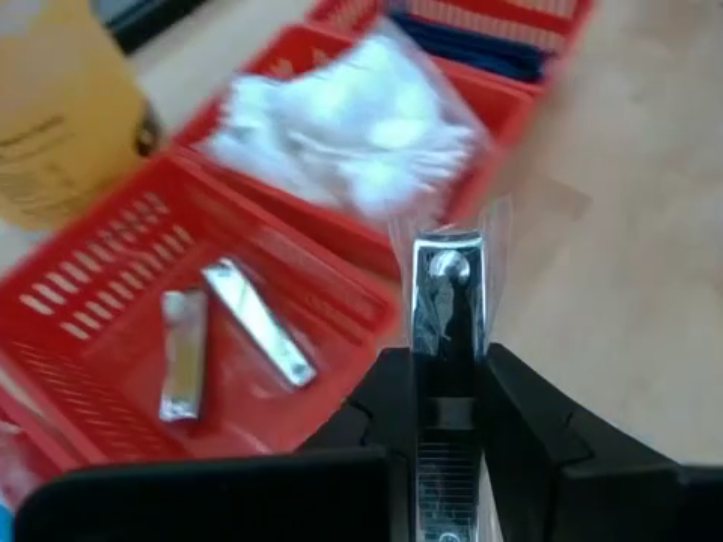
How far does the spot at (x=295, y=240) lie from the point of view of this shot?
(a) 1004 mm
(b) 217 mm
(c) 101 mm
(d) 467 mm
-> (b)
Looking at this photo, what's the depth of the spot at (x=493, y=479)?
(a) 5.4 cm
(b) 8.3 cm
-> (b)
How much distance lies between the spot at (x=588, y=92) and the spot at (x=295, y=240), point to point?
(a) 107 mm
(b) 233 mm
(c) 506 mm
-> (b)
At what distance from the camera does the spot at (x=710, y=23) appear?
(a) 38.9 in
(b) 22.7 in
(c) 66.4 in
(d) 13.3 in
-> (d)
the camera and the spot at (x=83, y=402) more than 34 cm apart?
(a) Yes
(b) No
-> (b)
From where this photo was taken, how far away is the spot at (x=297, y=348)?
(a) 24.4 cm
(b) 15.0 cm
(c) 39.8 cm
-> (a)
